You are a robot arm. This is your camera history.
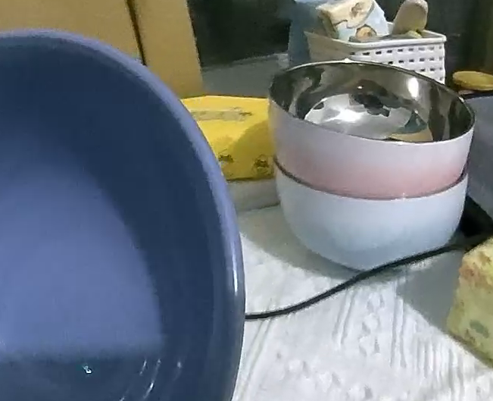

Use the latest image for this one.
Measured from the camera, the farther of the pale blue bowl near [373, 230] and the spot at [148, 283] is the pale blue bowl near [373, 230].
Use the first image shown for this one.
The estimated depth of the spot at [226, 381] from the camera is 8 cm.
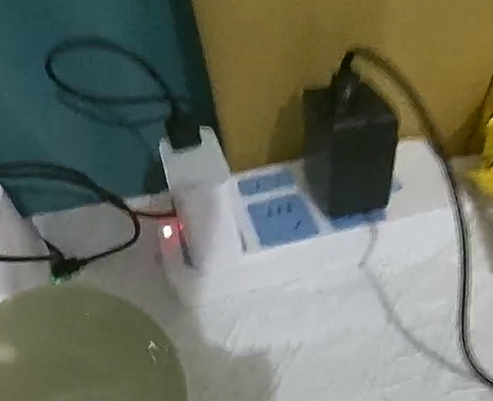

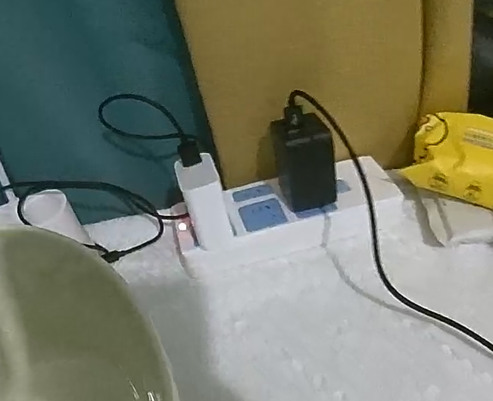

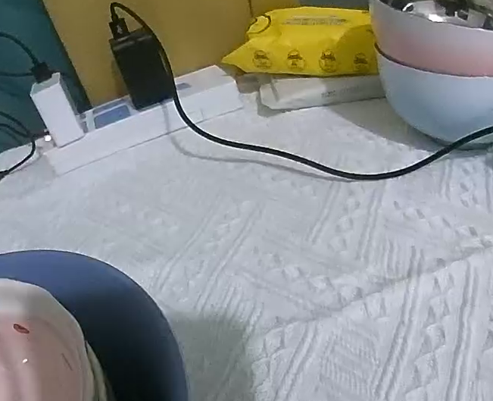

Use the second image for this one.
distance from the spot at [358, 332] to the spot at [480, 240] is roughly 11 cm
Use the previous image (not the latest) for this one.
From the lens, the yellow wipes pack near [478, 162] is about 34 cm away.
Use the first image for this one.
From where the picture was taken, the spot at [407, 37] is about 35 cm away.
